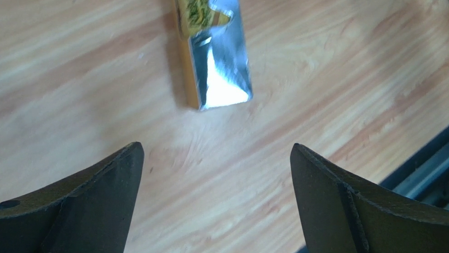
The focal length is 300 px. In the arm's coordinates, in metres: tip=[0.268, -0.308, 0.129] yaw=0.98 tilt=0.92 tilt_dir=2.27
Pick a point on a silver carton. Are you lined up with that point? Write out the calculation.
Silver carton: at (214, 37)
Spot straight below the gripper: (173, 136)
Offset right in the picture ≈ 0.023 m
Offset up in the picture ≈ 0.078 m
Picture right, in the arm's axes = (cos(yaw), sin(yaw)) = (cos(0.98), sin(0.98)) = (0.557, 0.830)
Picture up, in the arm's axes = (-sin(yaw), cos(yaw)) = (-0.830, 0.557)
Move = offset right · picture right + offset up · picture up = 0.023 · (0.557, 0.830) + 0.078 · (-0.830, 0.557) = (-0.052, 0.063) m
Goal = tip + move = (0.268, -0.308) + (-0.052, 0.063) = (0.216, -0.245) m
Length of the move = √((-0.052)² + 0.063²) = 0.082 m
Lined up (within 0.02 m)? 0.082 ≥ 0.02, so no
